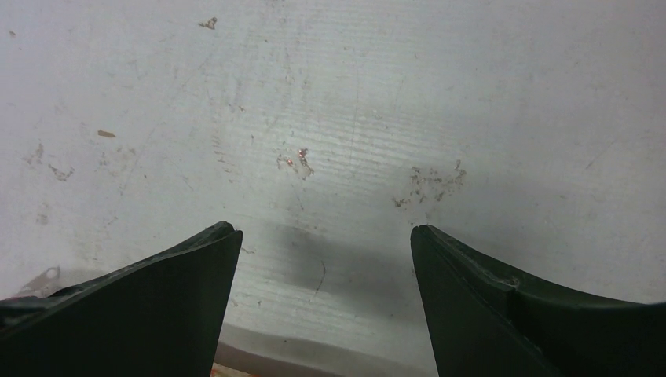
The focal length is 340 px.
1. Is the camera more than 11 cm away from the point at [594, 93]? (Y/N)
Y
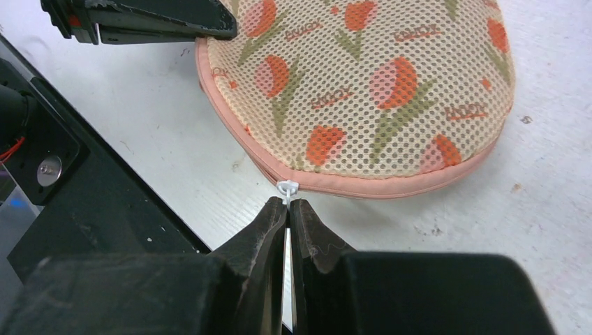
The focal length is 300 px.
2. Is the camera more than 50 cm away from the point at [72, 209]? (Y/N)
N
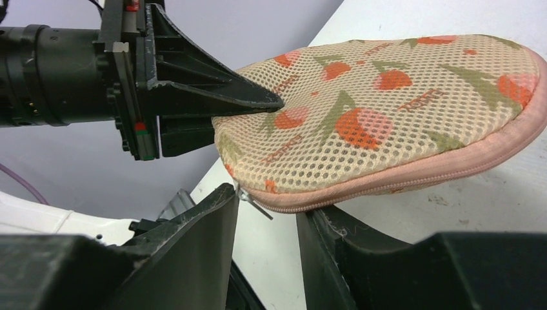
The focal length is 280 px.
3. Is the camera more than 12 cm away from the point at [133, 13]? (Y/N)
Y
